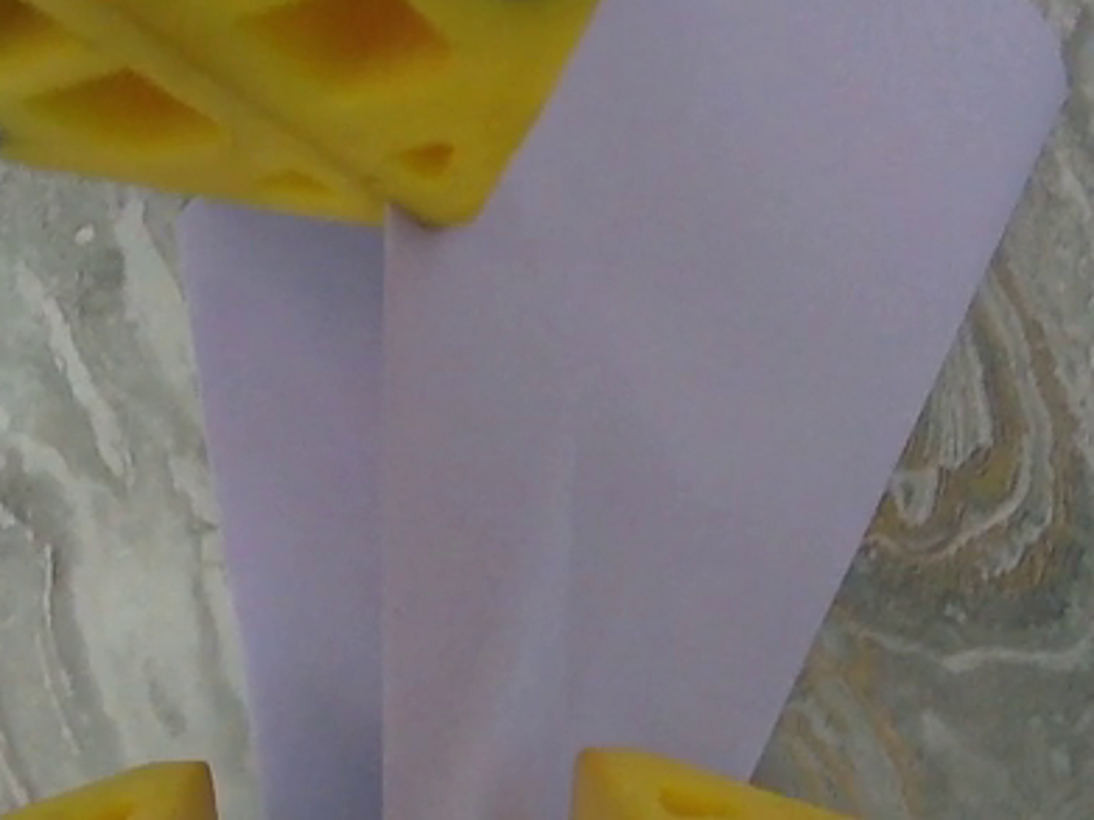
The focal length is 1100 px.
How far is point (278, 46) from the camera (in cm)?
6.4
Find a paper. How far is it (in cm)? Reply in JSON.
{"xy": [658, 373], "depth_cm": 14.0}
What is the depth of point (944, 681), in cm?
13.1
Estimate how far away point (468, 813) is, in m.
0.11
